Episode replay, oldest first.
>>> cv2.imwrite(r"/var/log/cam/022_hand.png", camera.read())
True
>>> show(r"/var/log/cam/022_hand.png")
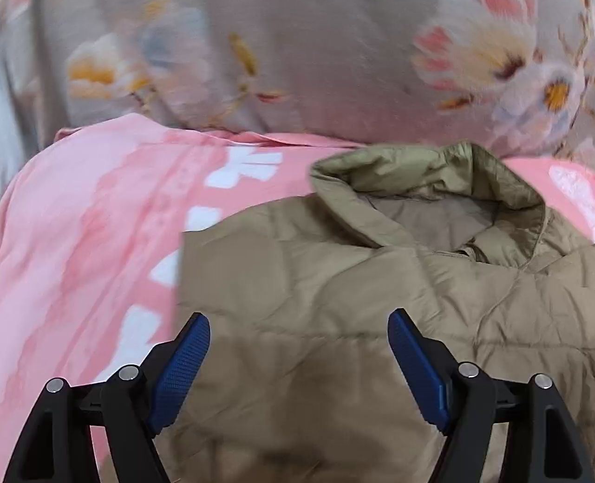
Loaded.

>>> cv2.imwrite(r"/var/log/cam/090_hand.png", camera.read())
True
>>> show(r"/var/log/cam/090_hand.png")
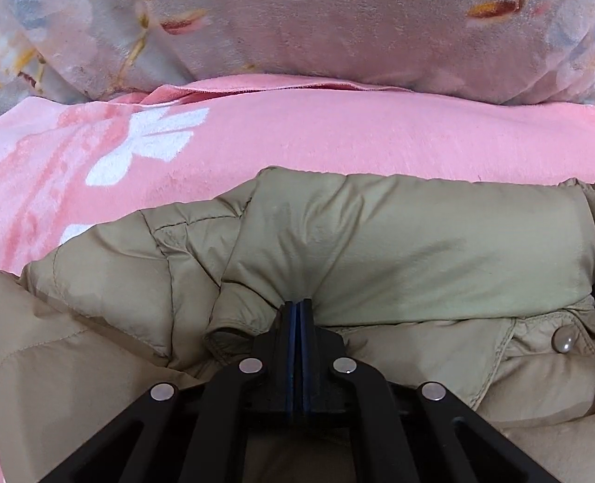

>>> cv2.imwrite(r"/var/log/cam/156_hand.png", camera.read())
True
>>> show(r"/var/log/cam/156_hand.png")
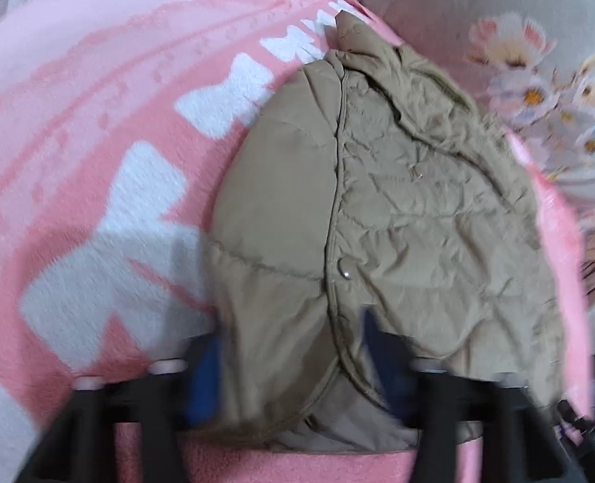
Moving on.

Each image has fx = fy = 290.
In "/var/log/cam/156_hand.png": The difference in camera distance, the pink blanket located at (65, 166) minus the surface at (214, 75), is -7.9 centimeters.
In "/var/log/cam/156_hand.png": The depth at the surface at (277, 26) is 28.8 centimeters.
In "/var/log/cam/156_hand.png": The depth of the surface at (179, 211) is 13.9 centimeters.
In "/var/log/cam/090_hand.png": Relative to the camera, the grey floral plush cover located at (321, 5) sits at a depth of 16.4 centimeters.
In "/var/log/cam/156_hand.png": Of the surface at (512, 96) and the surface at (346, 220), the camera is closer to the surface at (346, 220).
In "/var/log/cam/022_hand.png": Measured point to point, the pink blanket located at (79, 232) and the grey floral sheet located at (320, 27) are 38.4 centimeters apart.
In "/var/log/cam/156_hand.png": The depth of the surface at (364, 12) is 46.6 centimeters.
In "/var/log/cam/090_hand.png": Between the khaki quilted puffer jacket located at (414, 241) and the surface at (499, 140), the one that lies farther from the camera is the surface at (499, 140).
